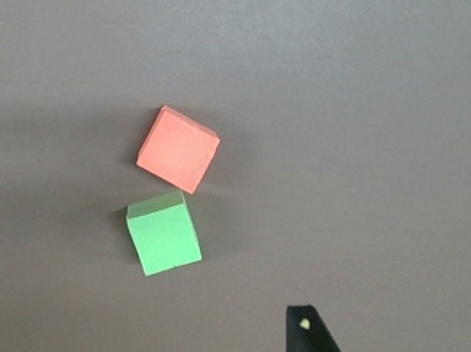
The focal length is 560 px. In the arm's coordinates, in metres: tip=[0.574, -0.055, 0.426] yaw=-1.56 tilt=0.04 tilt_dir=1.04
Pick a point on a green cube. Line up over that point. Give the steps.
Green cube: at (161, 225)
Where the gripper would land: (159, 137)
Gap right in the picture ≈ 0.001 m
Gap up in the picture ≈ -0.086 m
Picture right, in the arm's axes = (cos(yaw), sin(yaw)) = (cos(-1.56), sin(-1.56)) = (0.011, -1.000)
Picture up, in the arm's axes = (-sin(yaw), cos(yaw)) = (1.000, 0.011)
Move = gap right · picture right + gap up · picture up = 0.001 · (0.011, -1.000) + (-0.086) · (1.000, 0.011) = (-0.086, -0.002) m
Goal = tip + move = (0.574, -0.055) + (-0.086, -0.002) = (0.488, -0.057) m
Distance to move = √((-0.086)² + (-0.002)²) = 0.086 m
Already lined up (within 0.02 m)? 0.086 ≥ 0.02, so no
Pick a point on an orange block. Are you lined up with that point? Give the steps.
Orange block: at (177, 152)
Where the gripper would land: (159, 137)
Gap right in the picture ≈ 0.017 m
Gap up in the picture ≈ -0.015 m
Picture right, in the arm's axes = (cos(yaw), sin(yaw)) = (cos(-1.56), sin(-1.56)) = (0.011, -1.000)
Picture up, in the arm's axes = (-sin(yaw), cos(yaw)) = (1.000, 0.011)
Move = gap right · picture right + gap up · picture up = 0.017 · (0.011, -1.000) + (-0.015) · (1.000, 0.011) = (-0.015, -0.017) m
Goal = tip + move = (0.574, -0.055) + (-0.015, -0.017) = (0.559, -0.072) m
Distance to move = √((-0.015)² + (-0.017)²) = 0.023 m
Lined up (within 0.02 m)? 0.023 ≥ 0.02, so no
